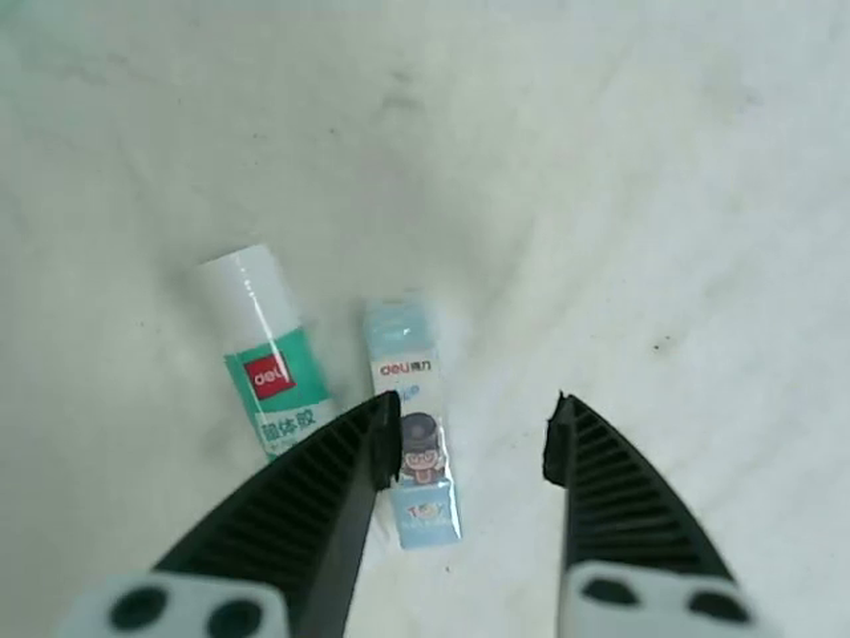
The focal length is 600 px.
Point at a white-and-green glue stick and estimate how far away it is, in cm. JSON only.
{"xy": [266, 348], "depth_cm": 14.3}
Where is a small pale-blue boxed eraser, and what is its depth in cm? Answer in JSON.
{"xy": [416, 452], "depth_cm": 15.1}
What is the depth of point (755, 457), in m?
0.169
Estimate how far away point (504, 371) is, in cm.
16.0
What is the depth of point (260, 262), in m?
0.147
